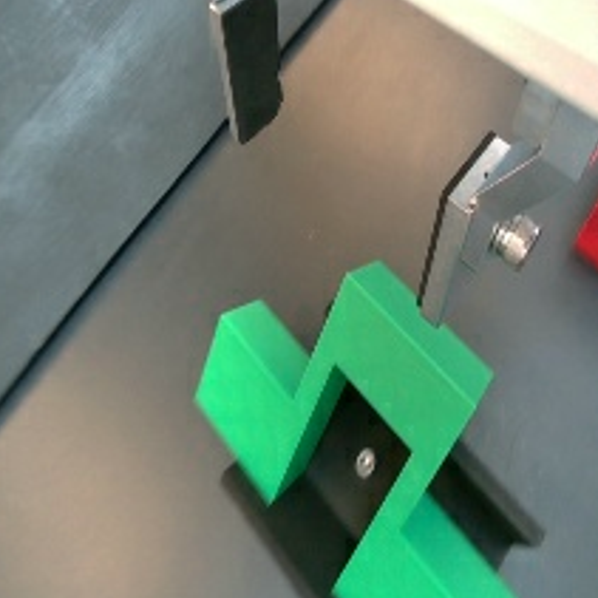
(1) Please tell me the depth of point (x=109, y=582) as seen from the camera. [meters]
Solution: I'd estimate 0.255 meters.
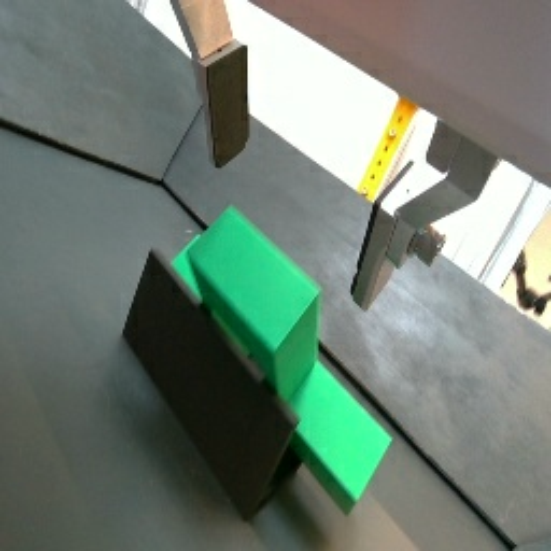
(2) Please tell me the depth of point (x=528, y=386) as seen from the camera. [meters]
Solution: I'd estimate 0.361 meters.
